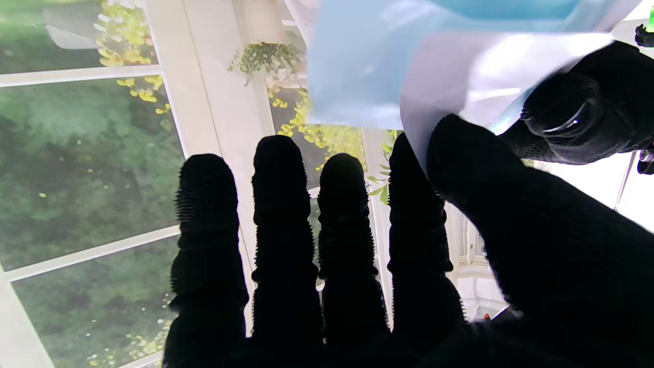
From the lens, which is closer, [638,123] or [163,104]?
[638,123]

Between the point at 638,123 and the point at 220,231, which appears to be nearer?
the point at 220,231

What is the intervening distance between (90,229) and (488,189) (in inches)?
17.51

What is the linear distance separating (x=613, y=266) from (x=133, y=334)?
50.5cm

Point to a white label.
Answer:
[474, 76]

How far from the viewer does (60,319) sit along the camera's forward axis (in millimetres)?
339

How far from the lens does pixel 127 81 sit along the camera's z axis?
33.9 centimetres

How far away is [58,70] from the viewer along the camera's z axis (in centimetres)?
30.5

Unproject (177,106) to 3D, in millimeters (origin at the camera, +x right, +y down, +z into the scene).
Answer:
(-210, -100, 372)

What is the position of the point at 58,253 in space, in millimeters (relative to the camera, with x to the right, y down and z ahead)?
(-331, 87, 331)

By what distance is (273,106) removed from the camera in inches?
17.45

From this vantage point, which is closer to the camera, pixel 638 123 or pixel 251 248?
pixel 638 123

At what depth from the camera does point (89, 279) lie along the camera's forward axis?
0.350 meters

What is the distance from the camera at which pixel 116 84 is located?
33.4cm

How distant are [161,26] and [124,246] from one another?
28.9cm

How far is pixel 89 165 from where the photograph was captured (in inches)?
13.16

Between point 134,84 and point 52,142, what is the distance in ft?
0.361

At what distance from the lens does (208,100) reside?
39.2 centimetres
